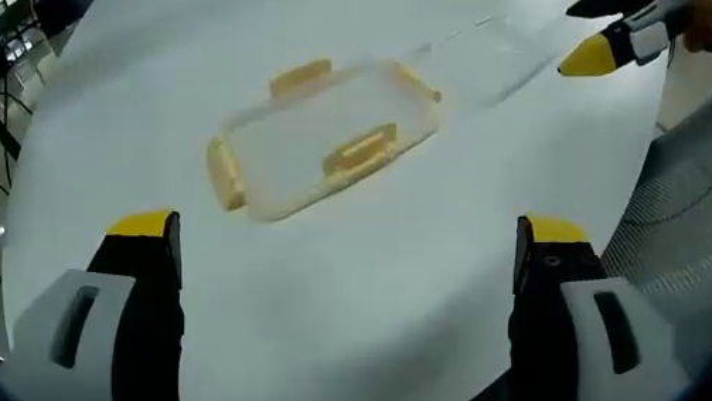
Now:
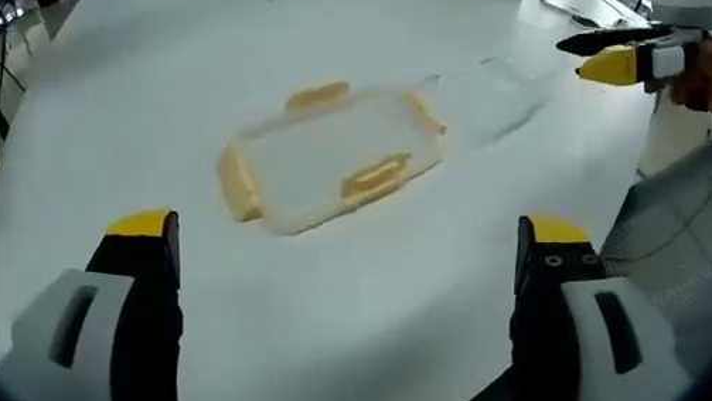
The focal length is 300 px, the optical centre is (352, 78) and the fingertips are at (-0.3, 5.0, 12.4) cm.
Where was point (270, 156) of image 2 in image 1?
[254, 143]
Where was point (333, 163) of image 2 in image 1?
[317, 142]
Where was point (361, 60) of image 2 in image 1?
[350, 37]
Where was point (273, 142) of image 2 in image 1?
[258, 128]
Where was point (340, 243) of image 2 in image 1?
[330, 225]
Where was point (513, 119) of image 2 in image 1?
[514, 79]
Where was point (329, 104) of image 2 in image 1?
[313, 84]
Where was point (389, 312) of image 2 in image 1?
[386, 297]
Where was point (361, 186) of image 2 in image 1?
[347, 162]
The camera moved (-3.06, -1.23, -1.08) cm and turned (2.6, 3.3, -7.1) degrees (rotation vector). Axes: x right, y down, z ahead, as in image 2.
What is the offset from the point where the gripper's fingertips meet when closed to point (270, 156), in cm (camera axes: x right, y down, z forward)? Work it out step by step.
Match in image 1: (254, 143)
Lens distortion: small
Corrected for the turn = (254, 143) rotated by (-2.6, -3.3, 7.1) degrees = (225, 145)
Disparity in x = 225 - 270 = -45 px
Pixels from centre = 225 - 352 = -127 px
Depth = (focal length * move right - pixels from centre * move ahead) / disparity = (300 * (-3.06) - (-127) * (-1.08)) / (-45) = (-918 - 137.16) / (-45) = -1055.16 / (-45) = 23.4 cm
Right of the camera: about -6.7 cm
Down from the camera: about 6.4 cm
From the fingertips = (right, down, depth) - fingertips = (-6.7, 6.4, 23.4) - (-0.3, 5.0, 12.4) = (-6.4, 1.4, 11.0) cm
Between the fingers? no
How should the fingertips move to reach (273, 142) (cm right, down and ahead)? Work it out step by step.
Match in image 1: (258, 128)
Lens distortion: small
Corrected for the turn = (258, 128) rotated by (-2.6, -3.3, 7.1) degrees = (231, 130)
Disparity in x = 231 - 273 = -42 px
Pixels from centre = 231 - 352 = -121 px
Depth = (focal length * move right - pixels from centre * move ahead) / disparity = (300 * (-3.06) - (-121) * (-1.08)) / (-42) = (-918 - 130.68) / (-42) = -1048.68 / (-42) = 25.0 cm
Right of the camera: about -6.8 cm
Down from the camera: about 5.5 cm
From the fingertips = (right, down, depth) - fingertips = (-6.8, 5.5, 25.0) - (-0.3, 5.0, 12.4) = (-6.5, 0.5, 12.6) cm
Between the fingers? no
